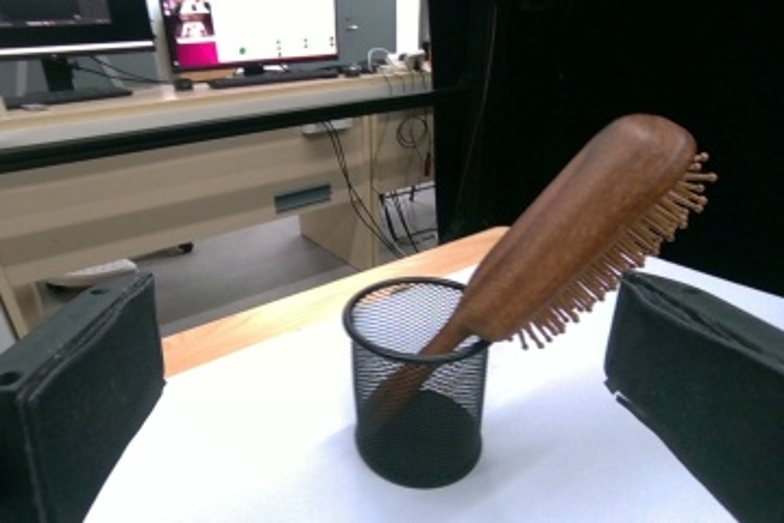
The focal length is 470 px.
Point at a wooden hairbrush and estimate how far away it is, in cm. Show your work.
Position in the image: (615, 205)
Endpoints: (484, 336), (687, 133)
Span in pixels = √((687 - 484)² + (336 - 133)²) = 287 px
Real span ≈ 12.2 cm
Distance = focal length · real span / span in pixels = 470 · 12.2 / 287 = 20.0 cm
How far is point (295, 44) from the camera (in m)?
1.685
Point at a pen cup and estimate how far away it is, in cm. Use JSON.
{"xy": [419, 391], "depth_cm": 25.1}
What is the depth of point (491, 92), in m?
1.348
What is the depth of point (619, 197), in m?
0.198
